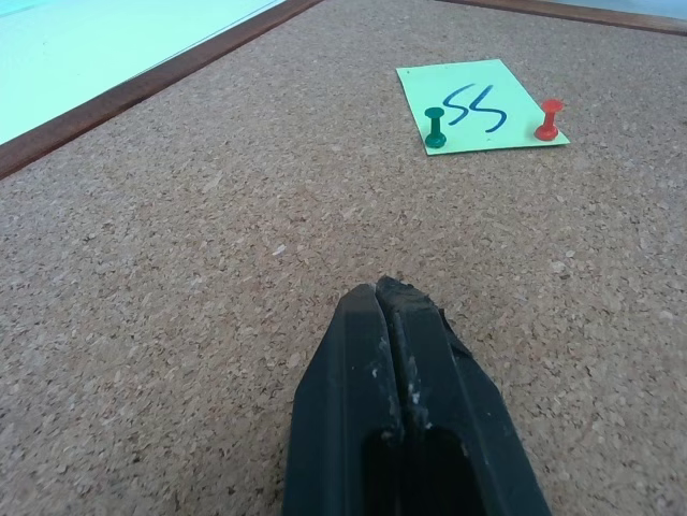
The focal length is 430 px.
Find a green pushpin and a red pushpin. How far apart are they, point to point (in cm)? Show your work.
Green pushpin: pixel (435, 125), depth ≈ 15.4 cm
Red pushpin: pixel (550, 118), depth ≈ 15.1 cm
Offset in the image plane ≈ 4.1 cm
Depth offset = 15.4 - 15.1 = 0.3 cm
Total distance = sqrt(offset in the image plane^2 + depth offset^2) = sqrt(4.1^2 + 0.3^2) = 4.1 cm
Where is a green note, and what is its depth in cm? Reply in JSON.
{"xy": [481, 104], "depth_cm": 17.6}
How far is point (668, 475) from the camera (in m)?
0.08
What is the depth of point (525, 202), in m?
0.13
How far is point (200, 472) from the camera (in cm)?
8.3
